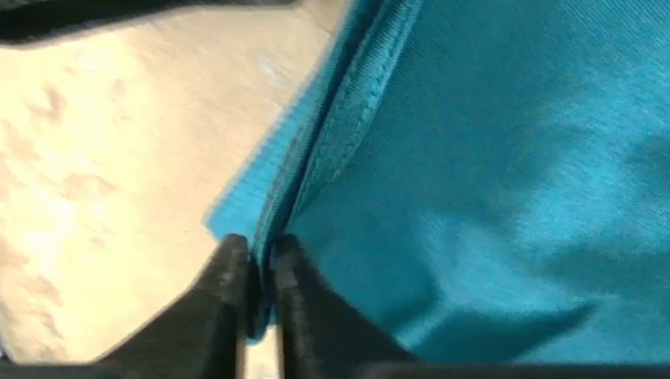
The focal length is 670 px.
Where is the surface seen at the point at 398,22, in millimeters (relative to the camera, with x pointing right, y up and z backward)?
(15, 41, -166)

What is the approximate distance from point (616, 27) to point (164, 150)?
0.509 ft

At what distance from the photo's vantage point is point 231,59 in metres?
0.208

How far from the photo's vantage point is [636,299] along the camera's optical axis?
0.480ft

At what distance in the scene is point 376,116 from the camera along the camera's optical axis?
0.177 meters

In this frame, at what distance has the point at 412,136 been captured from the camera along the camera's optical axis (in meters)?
0.171

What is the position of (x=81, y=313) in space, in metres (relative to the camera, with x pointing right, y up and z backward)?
(-0.118, -0.058, -0.303)

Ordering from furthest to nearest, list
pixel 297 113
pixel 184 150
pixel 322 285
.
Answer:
pixel 184 150 → pixel 297 113 → pixel 322 285

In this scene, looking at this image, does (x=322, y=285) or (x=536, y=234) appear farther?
(x=536, y=234)

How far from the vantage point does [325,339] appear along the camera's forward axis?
8.7 cm

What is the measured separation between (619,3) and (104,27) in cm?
11.6

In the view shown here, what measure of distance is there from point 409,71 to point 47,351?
0.261 metres

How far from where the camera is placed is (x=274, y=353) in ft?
0.267

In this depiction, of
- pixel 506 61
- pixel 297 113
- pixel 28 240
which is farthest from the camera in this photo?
pixel 28 240

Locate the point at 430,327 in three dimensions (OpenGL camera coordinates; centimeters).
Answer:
(2.4, -3.5, -17.6)

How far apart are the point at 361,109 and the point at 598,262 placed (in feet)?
0.221

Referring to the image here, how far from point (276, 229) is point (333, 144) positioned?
1.83 inches

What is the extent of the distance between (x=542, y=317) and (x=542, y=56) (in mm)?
59

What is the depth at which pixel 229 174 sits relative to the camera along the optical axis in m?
0.218

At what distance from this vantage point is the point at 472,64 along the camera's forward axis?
0.517ft

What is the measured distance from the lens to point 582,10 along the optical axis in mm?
141

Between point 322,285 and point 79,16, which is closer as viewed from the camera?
point 322,285

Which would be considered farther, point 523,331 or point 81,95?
point 81,95
